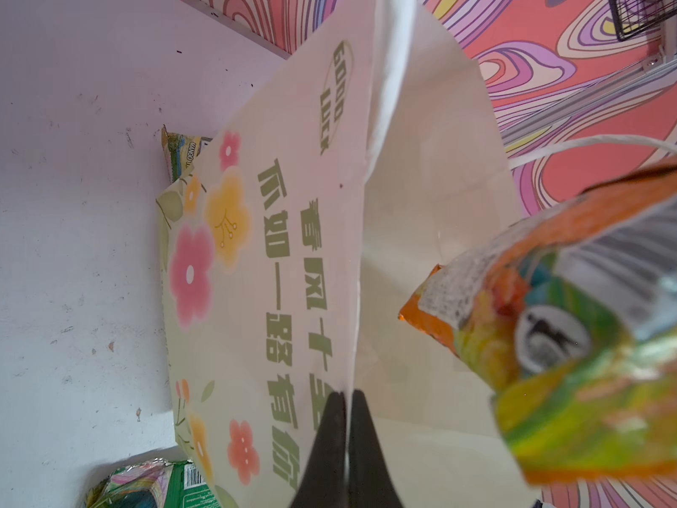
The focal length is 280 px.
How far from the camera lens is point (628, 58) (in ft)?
1.978

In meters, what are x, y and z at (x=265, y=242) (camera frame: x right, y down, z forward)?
(-0.033, -0.005, 0.127)

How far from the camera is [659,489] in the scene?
0.574 metres

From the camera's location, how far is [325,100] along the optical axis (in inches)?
3.94

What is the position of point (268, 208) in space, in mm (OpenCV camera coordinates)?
(-31, -19, 127)

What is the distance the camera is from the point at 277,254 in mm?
119

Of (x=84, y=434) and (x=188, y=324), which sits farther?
(x=84, y=434)

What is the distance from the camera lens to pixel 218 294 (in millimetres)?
165

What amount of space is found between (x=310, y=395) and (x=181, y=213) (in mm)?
185

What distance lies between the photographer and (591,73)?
636 mm

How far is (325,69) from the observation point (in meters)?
0.102

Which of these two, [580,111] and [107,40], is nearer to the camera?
[107,40]

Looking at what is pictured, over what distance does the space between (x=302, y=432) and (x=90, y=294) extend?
265 mm

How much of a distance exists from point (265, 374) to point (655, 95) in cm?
93.4

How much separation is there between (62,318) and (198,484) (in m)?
0.183

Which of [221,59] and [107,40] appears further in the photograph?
[221,59]

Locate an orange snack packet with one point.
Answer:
(590, 329)

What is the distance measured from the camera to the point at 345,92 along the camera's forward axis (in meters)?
0.093
